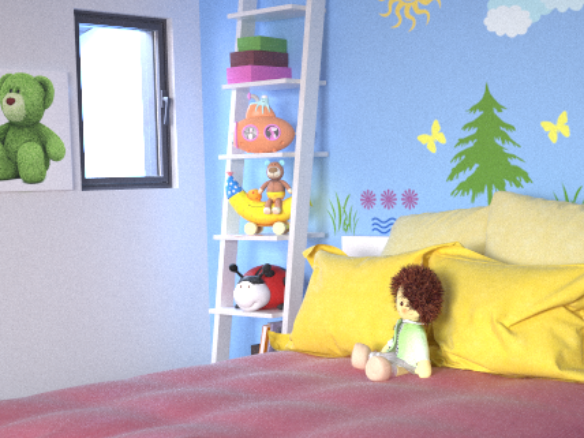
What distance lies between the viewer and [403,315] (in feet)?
11.1

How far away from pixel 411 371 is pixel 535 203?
742 millimetres

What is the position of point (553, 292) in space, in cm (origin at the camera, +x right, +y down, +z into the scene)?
(71, 20, 326)

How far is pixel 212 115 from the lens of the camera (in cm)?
507

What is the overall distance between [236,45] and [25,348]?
1.42 metres

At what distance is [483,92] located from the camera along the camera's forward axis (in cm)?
416

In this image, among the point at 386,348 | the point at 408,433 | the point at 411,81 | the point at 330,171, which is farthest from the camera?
the point at 330,171

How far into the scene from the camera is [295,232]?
4.46 meters

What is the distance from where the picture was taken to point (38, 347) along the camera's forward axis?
14.8ft

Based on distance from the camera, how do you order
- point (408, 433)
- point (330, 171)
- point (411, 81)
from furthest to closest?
point (330, 171)
point (411, 81)
point (408, 433)

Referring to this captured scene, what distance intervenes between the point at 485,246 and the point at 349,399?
1020 mm

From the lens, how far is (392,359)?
3395mm

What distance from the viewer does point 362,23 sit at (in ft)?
14.8

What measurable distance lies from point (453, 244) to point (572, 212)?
0.37 meters

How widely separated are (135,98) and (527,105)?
65.8 inches

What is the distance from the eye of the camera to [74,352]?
4616 millimetres

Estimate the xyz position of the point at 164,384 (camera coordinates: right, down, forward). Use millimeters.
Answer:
(-359, 465, 3381)

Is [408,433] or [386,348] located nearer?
[408,433]

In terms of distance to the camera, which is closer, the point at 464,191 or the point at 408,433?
the point at 408,433

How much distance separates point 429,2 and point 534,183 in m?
0.77

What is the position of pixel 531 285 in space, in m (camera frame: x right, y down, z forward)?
(0.66, 0.18, 3.30)

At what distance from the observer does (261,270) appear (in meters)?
4.56

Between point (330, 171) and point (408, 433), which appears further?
point (330, 171)
